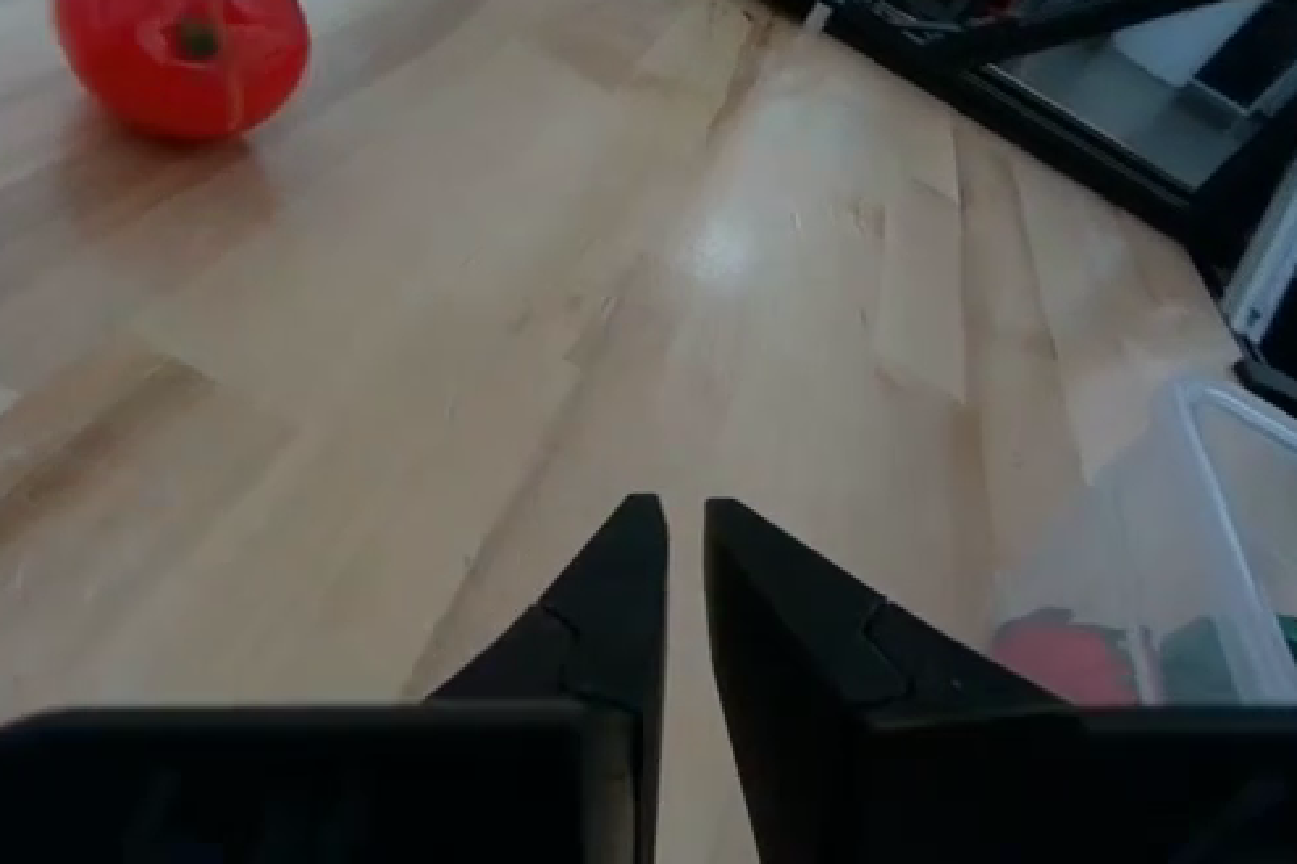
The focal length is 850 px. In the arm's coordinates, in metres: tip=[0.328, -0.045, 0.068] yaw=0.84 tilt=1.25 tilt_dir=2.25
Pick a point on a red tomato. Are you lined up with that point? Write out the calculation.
Red tomato: pixel (177, 14)
Spot straight below the gripper: (481, 786)
Offset right in the picture ≈ -0.113 m
Offset up in the picture ≈ 0.141 m
Picture right, in the arm's axes = (cos(yaw), sin(yaw)) = (cos(0.84), sin(0.84)) = (0.667, 0.745)
Picture up, in the arm's axes = (-sin(yaw), cos(yaw)) = (-0.745, 0.667)
Move = offset right * picture right + offset up * picture up = -0.113 * (0.667, 0.745) + 0.141 * (-0.745, 0.667) = (-0.180, 0.010) m
New position = tip + move = (0.328, -0.045) + (-0.180, 0.010) = (0.148, -0.035) m
Distance to move = sqrt((-0.180)^2 + 0.010^2) = 0.180 m
Lined up (within 0.02 m)? 0.180 >= 0.02, so no
